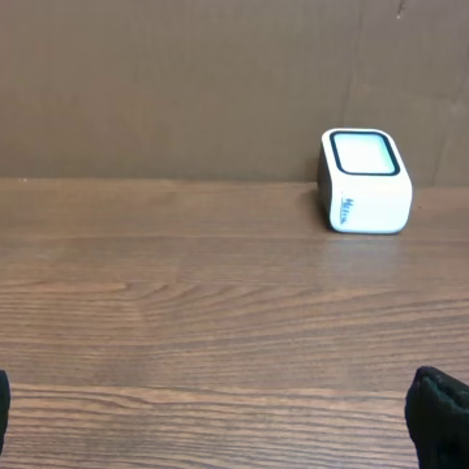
fingertips—the white barcode scanner at (364, 183) distance?
Options: 428 mm | 675 mm
428 mm
